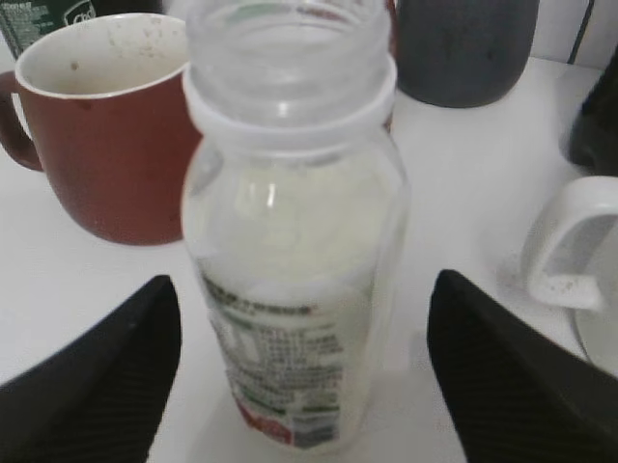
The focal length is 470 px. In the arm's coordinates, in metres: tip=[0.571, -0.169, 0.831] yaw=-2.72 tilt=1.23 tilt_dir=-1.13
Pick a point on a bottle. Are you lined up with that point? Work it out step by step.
Bottle: pixel (261, 238)
Where the gripper would land if lowered vertically: (312, 423)
Gap right in the image: about -0.008 m
Gap up in the image: about -0.006 m, after correcting for the viewing angle (in raw pixels, the point is above the landing spot)
Image right, in the arm's axes = (cos(yaw), sin(yaw)) = (cos(-2.72), sin(-2.72)) = (-0.912, -0.409)
Image up, in the arm's axes = (-sin(yaw), cos(yaw)) = (0.409, -0.912)
Move = gap right * image right + gap up * image up = -0.008 * (-0.912, -0.409) + (-0.006) * (0.409, -0.912) = (0.005, 0.009) m
Target = tip + move = (0.571, -0.169) + (0.005, 0.009) = (0.576, -0.160) m
Length of the move = sqrt(0.005^2 + 0.009^2) = 0.010 m
Lined up (within 0.02 m)? 0.010 < 0.02, so yes
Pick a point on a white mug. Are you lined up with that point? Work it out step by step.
White mug: pixel (570, 258)
Where the gripper would land if lowered vertically: (312, 423)
Gap right in the image: about 0.110 m
Gap up in the image: about 0.059 m
Image right, in the arm's axes = (cos(yaw), sin(yaw)) = (cos(-2.72), sin(-2.72)) = (-0.912, -0.409)
Image up, in the arm's axes = (-sin(yaw), cos(yaw)) = (0.409, -0.912)
Move = gap right * image right + gap up * image up = 0.110 * (-0.912, -0.409) + 0.059 * (0.409, -0.912) = (-0.076, -0.099) m
Target = tip + move = (0.571, -0.169) + (-0.076, -0.099) = (0.495, -0.268) m
Length of the move = sqrt((-0.076)^2 + (-0.099)^2) = 0.125 m
Lined up (within 0.02 m)? 0.125 >= 0.02, so no
